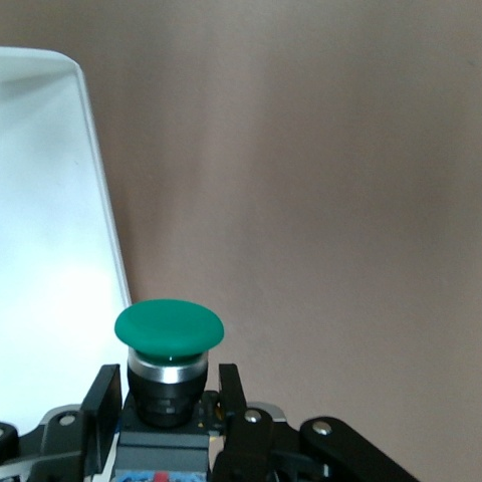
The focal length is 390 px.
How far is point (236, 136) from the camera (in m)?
0.327
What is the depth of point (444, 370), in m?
0.359
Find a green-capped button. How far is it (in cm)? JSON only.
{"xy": [157, 326], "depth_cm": 13.1}
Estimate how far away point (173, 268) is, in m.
0.338
